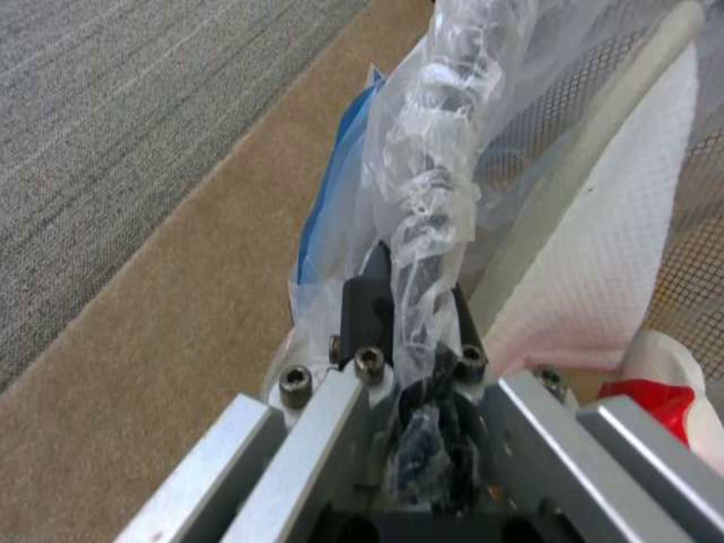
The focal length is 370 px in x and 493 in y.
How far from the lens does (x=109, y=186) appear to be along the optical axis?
45.1 cm

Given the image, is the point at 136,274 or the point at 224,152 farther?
the point at 224,152

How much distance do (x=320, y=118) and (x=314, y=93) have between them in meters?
0.041

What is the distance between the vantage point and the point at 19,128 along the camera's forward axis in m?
0.453

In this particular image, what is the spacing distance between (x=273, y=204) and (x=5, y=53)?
1.293 ft

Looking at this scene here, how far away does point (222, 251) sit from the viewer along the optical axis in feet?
1.465

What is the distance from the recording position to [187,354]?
15.46 inches

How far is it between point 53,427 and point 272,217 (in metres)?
0.277

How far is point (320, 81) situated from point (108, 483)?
0.492 metres

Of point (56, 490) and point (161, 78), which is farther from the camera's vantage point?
point (161, 78)

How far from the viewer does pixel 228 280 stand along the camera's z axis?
0.434 meters

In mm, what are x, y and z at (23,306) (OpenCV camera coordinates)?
(-356, 25, 378)

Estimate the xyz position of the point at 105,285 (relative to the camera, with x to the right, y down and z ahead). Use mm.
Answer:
(-286, 9, 403)

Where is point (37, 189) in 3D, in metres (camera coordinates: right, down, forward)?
(-0.386, -0.076, 0.429)

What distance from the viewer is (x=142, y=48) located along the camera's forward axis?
54.5 cm

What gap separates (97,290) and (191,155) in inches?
6.85

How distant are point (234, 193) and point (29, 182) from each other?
0.235 meters

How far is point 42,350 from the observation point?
0.366m

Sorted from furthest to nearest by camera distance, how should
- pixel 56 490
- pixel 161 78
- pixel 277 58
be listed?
pixel 277 58 > pixel 161 78 > pixel 56 490

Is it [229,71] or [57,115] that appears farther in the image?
[229,71]

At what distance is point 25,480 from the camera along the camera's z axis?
0.322m

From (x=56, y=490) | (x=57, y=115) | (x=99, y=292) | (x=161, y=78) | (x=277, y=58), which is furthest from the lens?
(x=277, y=58)

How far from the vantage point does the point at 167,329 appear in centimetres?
39.7
